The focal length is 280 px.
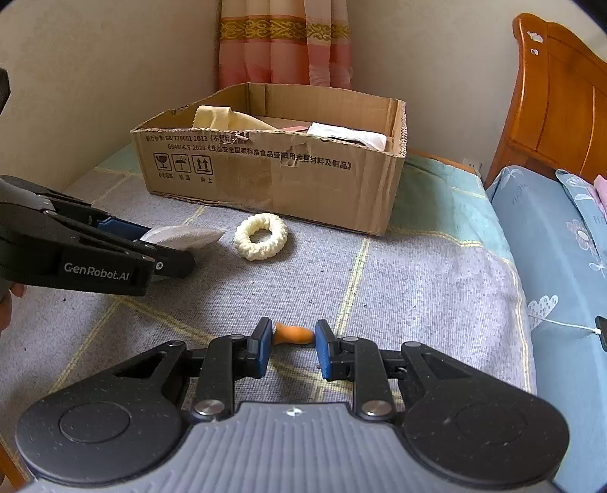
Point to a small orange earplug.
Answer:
[294, 335]

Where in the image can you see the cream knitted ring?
(261,241)

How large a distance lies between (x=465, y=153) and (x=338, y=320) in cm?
109.9

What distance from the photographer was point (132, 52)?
1.102 feet

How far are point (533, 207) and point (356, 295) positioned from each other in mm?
705

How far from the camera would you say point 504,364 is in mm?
144

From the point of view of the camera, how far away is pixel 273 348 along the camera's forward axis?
0.526 feet

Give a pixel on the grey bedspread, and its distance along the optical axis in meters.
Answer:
[436,288], 0.190 meters

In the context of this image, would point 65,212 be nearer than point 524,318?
Yes

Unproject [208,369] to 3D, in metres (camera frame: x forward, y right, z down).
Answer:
(0.074, -0.025, 0.031)

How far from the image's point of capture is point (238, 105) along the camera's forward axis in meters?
0.391

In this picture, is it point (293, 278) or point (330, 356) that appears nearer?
point (330, 356)

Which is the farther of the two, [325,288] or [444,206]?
[444,206]

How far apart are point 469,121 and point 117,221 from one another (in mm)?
1148

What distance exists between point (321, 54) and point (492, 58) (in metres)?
0.676

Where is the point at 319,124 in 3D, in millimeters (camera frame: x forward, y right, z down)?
(368, 34, -194)

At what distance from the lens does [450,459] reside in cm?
3.6

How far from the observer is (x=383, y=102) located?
0.350 m

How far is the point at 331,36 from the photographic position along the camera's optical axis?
0.585 m

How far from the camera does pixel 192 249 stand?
192 mm
